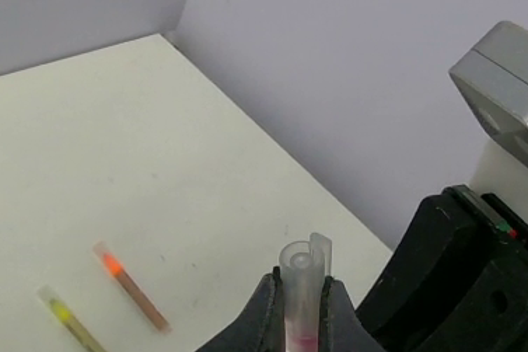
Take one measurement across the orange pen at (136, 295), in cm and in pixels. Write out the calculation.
True size ~ 11.8 cm
Opposite edges: (96, 245), (165, 330)
Apparent size = sqrt((165 - 96)**2 + (330 - 245)**2) = 109 px
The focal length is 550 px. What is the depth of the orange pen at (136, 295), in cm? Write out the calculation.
Distance = focal length * true size / apparent size = 550 * 11.8 / 109 = 59.5 cm
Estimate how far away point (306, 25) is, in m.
0.770
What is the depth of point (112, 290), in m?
0.562
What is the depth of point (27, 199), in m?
0.571
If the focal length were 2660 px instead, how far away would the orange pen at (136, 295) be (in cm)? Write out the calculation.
Distance = focal length * true size / apparent size = 2660 * 11.8 / 109 = 288.0 cm
